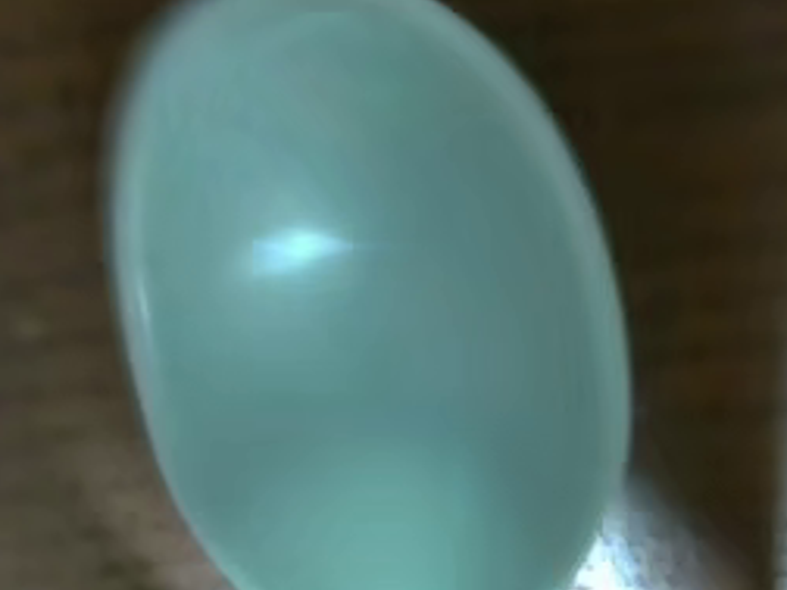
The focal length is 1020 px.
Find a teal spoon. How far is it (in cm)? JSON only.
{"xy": [366, 295], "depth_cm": 6.6}
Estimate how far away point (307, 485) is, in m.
0.072
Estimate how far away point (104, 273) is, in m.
0.069
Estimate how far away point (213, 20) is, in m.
0.060
